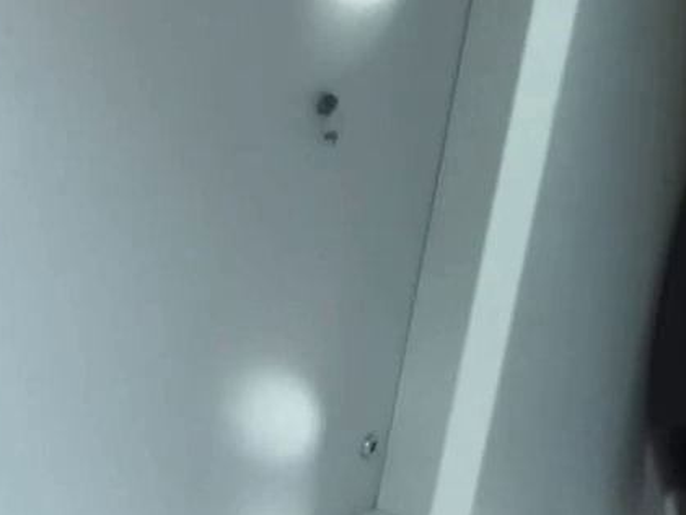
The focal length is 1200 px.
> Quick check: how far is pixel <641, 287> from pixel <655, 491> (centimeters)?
around 6.6 centimeters
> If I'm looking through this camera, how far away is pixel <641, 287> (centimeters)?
around 20.7 centimeters
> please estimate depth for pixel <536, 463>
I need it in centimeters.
around 18.3 centimeters
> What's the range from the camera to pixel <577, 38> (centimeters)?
around 15.7 centimeters
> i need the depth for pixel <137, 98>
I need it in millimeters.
around 305 millimeters
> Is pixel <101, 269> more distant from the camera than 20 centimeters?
yes
